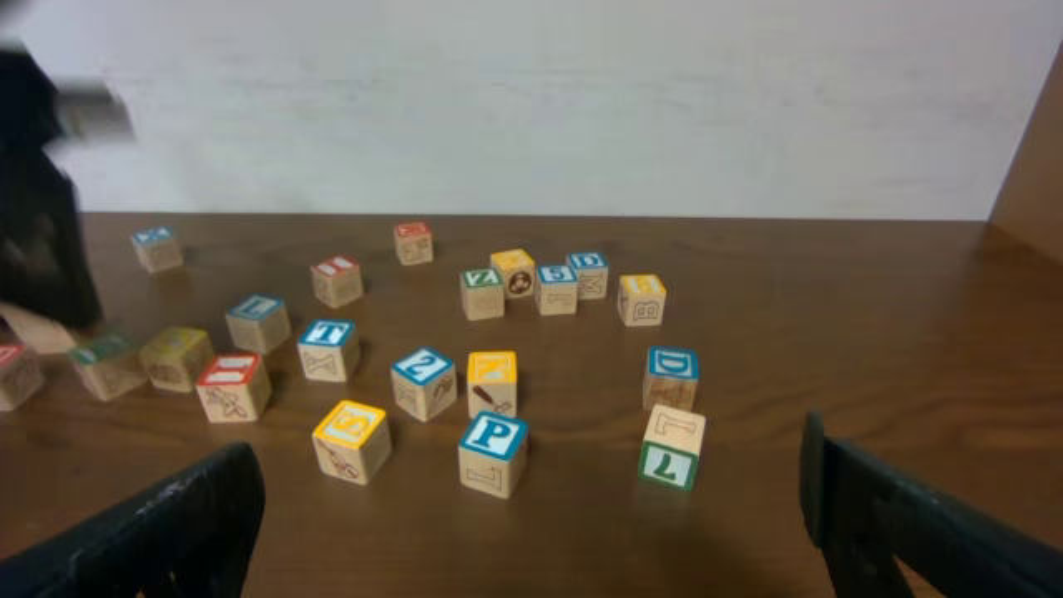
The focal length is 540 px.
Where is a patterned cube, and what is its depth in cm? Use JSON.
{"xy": [422, 372], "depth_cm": 33.4}
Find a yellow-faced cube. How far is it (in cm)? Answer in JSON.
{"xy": [640, 298], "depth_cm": 42.7}
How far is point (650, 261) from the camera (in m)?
0.54
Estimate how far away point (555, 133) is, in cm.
58.4
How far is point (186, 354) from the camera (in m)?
0.35
